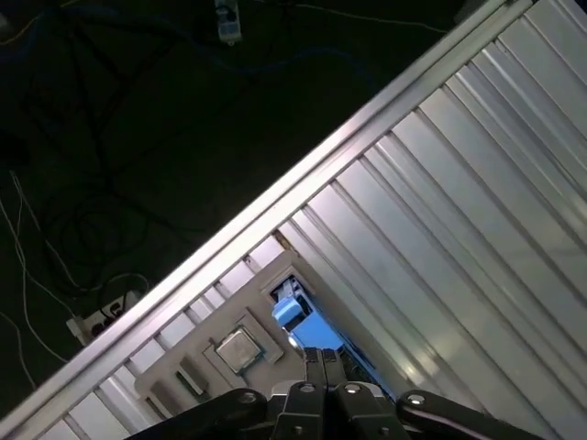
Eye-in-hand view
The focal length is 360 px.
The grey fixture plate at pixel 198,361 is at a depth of 0.36 m.
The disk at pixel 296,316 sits 0.22 m from the camera.
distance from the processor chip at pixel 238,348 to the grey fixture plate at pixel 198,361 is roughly 0.04 m
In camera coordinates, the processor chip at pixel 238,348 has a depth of 0.35 m.
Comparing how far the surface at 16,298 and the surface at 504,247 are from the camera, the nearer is the surface at 504,247.
